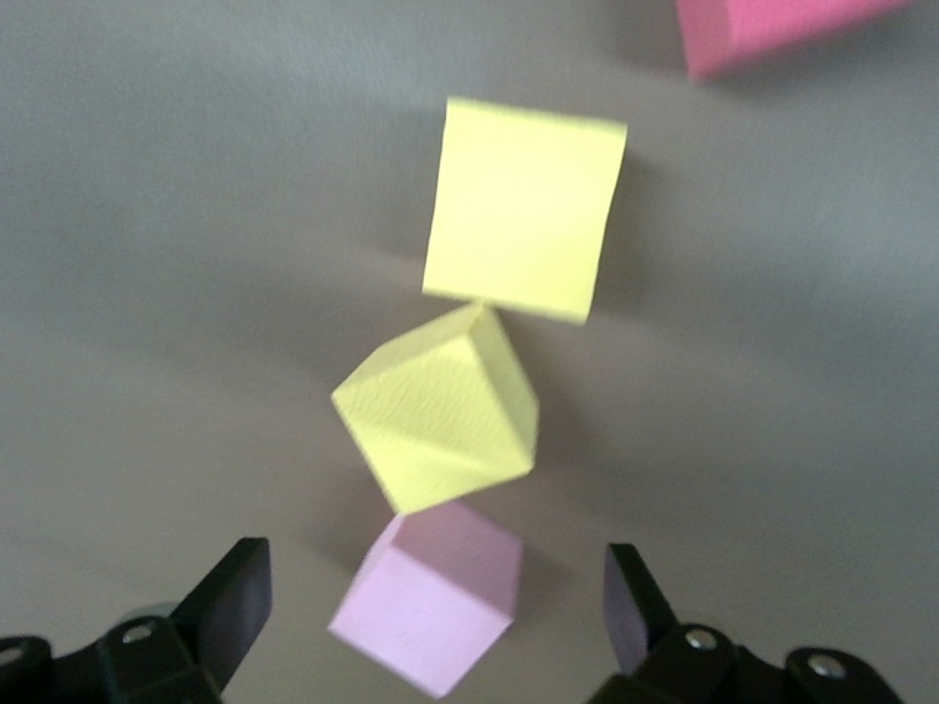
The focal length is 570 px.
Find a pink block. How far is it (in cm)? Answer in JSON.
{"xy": [429, 602], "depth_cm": 24.9}
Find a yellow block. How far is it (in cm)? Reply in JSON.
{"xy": [525, 182], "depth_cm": 18.9}
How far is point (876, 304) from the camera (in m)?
0.240
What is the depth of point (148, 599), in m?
0.355
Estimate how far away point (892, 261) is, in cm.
23.4
